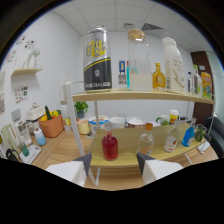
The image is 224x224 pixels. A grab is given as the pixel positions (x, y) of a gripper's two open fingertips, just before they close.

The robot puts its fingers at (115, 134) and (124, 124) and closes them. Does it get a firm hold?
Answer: No

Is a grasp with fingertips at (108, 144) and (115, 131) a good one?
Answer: Yes

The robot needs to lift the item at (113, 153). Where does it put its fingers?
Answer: [[96, 140], [121, 134]]

